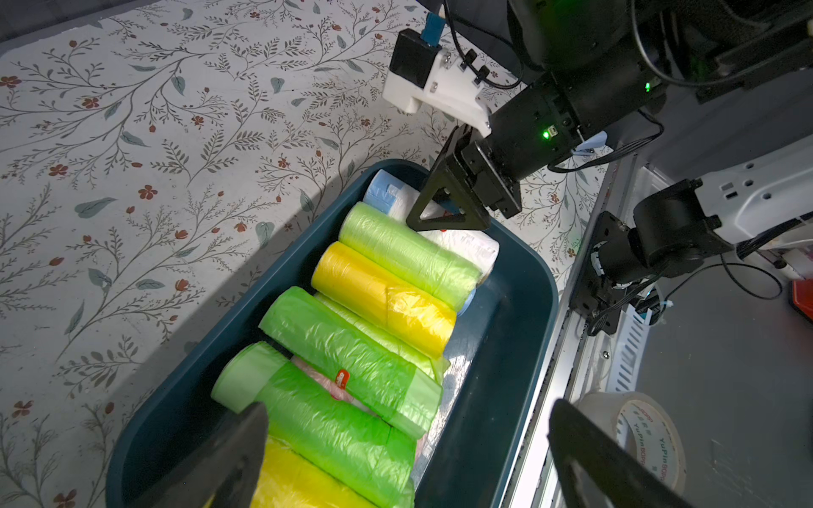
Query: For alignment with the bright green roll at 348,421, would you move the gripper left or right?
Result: left
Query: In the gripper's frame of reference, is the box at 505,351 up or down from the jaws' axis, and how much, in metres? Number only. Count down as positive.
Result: 0.148
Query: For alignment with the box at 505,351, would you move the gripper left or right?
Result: right
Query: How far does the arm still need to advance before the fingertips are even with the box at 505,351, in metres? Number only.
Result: 0.175
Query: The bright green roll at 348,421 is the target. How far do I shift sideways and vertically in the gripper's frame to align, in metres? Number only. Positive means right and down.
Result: (-0.041, 0.106)
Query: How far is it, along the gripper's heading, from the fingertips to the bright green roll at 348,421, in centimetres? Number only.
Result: 6.9
